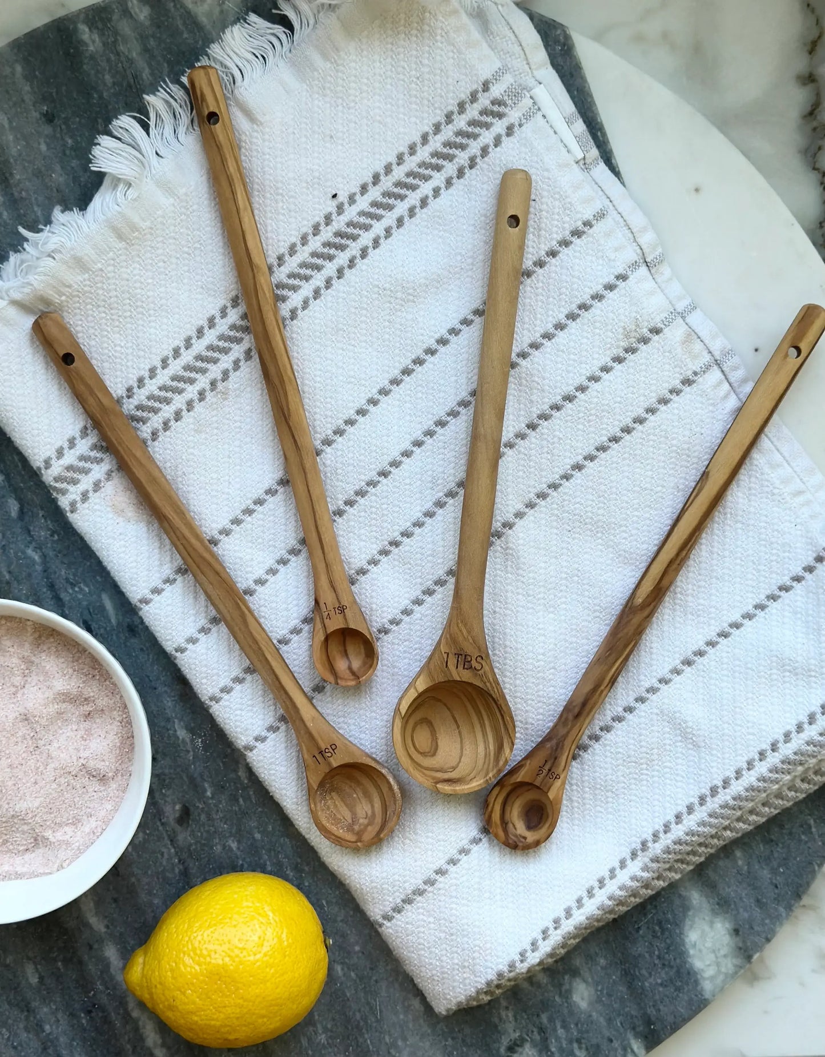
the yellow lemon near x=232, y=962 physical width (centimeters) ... 6
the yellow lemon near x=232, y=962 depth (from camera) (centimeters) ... 53
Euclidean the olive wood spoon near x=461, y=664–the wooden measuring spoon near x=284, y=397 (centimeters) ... 13
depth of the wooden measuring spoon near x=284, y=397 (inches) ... 23
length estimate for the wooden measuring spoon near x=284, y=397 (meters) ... 0.25
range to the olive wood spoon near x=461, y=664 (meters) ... 0.57
